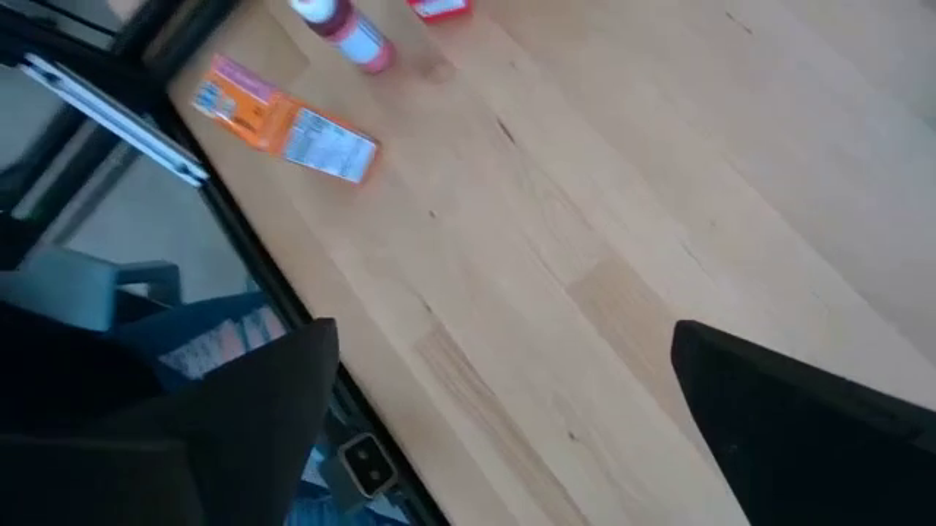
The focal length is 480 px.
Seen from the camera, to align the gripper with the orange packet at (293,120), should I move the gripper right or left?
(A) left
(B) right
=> (A)
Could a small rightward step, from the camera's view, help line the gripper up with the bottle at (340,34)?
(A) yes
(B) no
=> (B)
